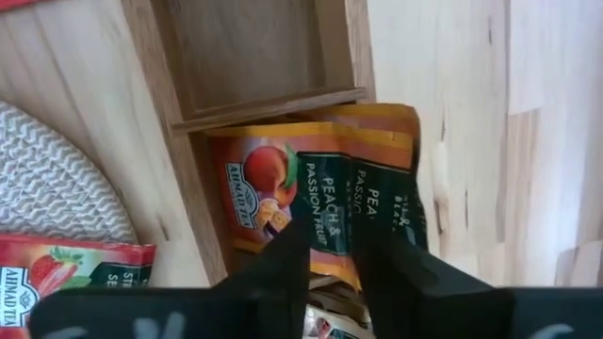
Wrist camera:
### How far away is the standing peach sachets at <332, 203> from the hand's fingertips (mm)?
8 mm

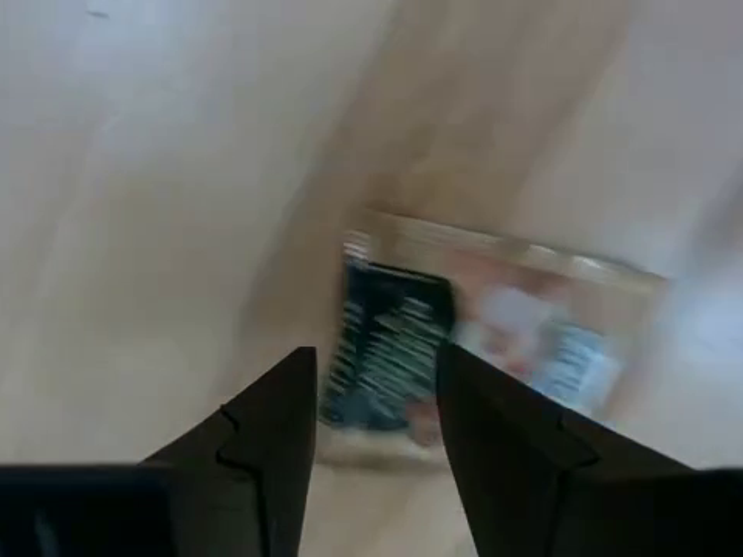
### How far away is the pale tea sachet at <480, 339> from the hand's fingertips?
(A) 16 mm
(B) 33 mm
(B) 33 mm

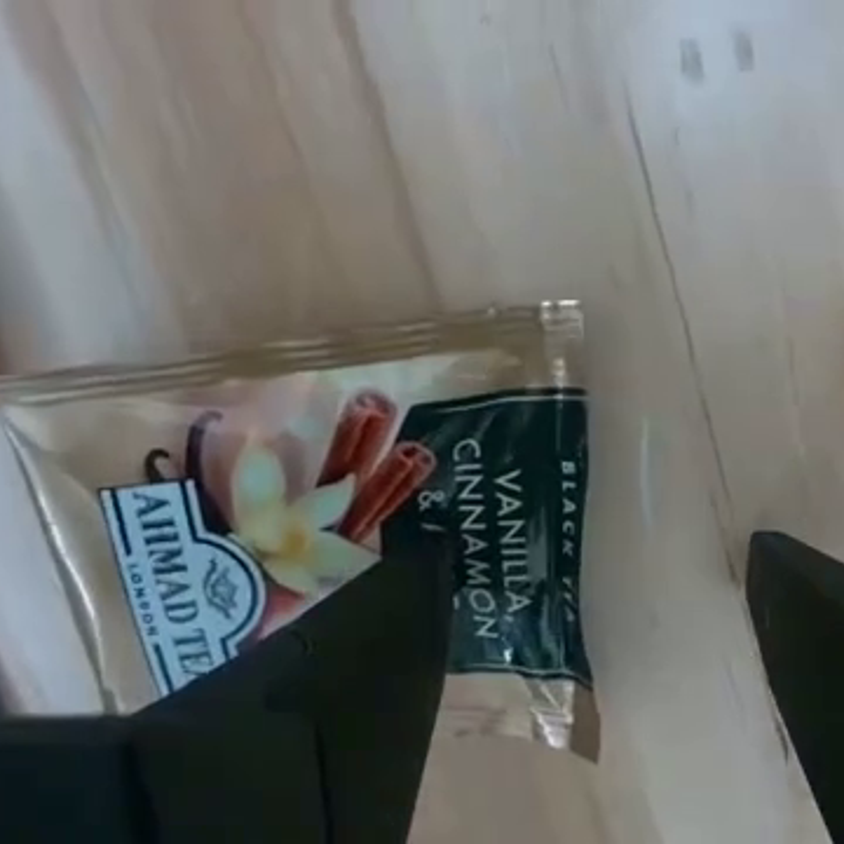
### How far away is the pale vanilla cinnamon sachet at <338, 538> from the hand's fingertips?
(A) 37 mm
(B) 68 mm
(C) 20 mm
(D) 11 mm
(A) 37 mm

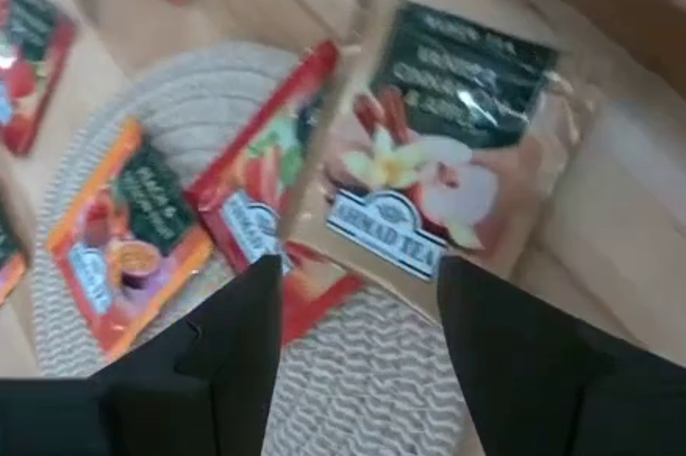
### How far away is the orange sachet at <124, 239> from the hand's fingertips?
(A) 121 mm
(B) 193 mm
(A) 121 mm

